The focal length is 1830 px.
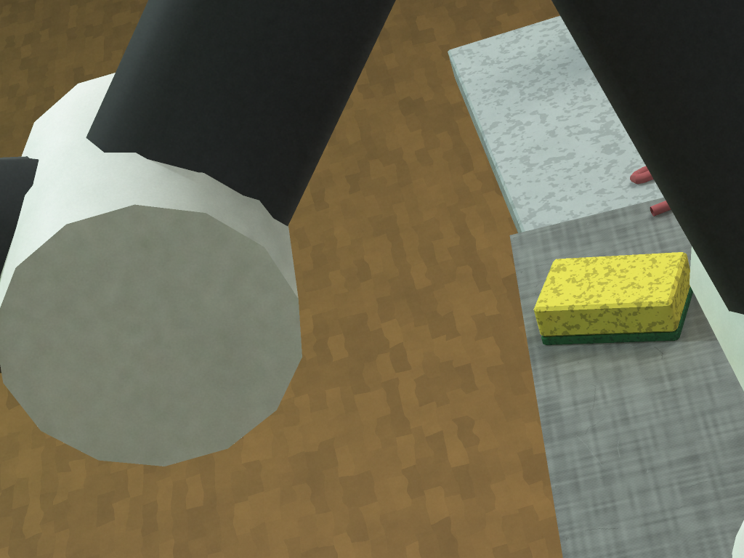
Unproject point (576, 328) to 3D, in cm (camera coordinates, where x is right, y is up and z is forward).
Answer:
(12.3, -3.0, 110.2)

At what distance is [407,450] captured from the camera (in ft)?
7.589

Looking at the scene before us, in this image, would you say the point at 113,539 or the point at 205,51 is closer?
the point at 205,51

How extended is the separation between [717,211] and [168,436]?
0.777ft

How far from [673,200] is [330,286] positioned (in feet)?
6.489

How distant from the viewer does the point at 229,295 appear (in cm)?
60.8

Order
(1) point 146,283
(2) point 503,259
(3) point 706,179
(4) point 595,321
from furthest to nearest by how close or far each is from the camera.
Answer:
(2) point 503,259 → (4) point 595,321 → (3) point 706,179 → (1) point 146,283

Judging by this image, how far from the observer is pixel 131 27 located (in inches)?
149.34

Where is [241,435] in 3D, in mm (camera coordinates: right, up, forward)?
(-45, -55, 637)

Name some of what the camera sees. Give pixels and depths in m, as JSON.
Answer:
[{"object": "sponge", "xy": [615, 299], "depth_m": 1.089}]

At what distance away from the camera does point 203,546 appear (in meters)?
2.262

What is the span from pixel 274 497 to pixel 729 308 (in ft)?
5.195

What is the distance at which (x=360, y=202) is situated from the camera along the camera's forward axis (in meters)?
2.894

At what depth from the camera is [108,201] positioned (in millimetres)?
594

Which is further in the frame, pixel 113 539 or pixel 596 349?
pixel 113 539

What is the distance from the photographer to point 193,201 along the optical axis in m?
0.597

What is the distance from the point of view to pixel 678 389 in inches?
41.16

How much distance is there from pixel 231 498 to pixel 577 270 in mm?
1274
